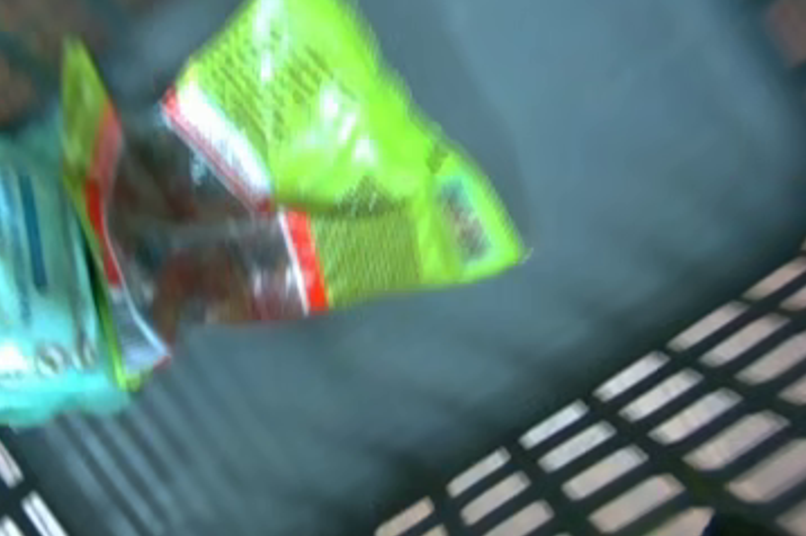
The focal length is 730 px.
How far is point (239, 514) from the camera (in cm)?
33.0
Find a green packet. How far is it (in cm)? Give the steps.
Location: (284, 201)
Edges: (234, 17), (322, 310)
Size in the image = sqrt((322 - 234)**2 + (310 - 17)**2) = 306 px
Actual size ~ 11.6 cm
Distance from the camera = focal length * actual size / size in the image = 730 * 11.6 / 306 = 27.7 cm
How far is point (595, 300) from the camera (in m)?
0.314
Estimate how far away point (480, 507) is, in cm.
27.8
